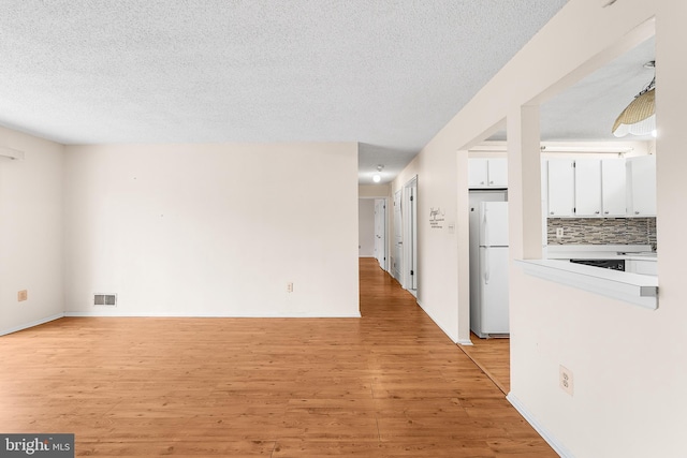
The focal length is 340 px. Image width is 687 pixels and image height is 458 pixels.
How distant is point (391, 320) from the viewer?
458 cm

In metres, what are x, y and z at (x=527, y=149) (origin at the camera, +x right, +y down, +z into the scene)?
(1.21, -0.52, 2.22)

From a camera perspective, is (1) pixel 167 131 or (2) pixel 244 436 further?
(1) pixel 167 131

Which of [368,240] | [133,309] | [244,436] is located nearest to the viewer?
[244,436]

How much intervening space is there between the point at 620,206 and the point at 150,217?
6.13m

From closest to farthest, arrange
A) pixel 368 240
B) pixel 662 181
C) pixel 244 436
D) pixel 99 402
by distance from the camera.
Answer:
pixel 662 181 → pixel 244 436 → pixel 99 402 → pixel 368 240

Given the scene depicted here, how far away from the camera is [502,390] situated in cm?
257

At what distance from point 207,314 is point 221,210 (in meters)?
1.46

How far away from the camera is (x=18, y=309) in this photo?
420 cm

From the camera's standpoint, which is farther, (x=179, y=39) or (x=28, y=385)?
(x=28, y=385)

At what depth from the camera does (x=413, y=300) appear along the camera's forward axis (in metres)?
5.78

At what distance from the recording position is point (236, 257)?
4738 mm

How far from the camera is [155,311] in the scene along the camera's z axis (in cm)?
472

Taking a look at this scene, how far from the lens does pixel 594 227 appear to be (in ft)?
14.5

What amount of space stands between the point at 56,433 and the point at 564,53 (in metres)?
3.66

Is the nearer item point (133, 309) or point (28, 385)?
point (28, 385)

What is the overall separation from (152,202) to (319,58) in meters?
3.55

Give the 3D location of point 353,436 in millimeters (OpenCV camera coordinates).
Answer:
(61, 1241, 2033)

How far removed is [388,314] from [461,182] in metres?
2.21

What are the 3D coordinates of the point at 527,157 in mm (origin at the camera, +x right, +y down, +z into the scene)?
(1206, -471, 2225)

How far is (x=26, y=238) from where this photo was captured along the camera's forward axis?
429 centimetres

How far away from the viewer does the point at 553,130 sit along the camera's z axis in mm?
4105

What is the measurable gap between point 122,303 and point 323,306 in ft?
9.21
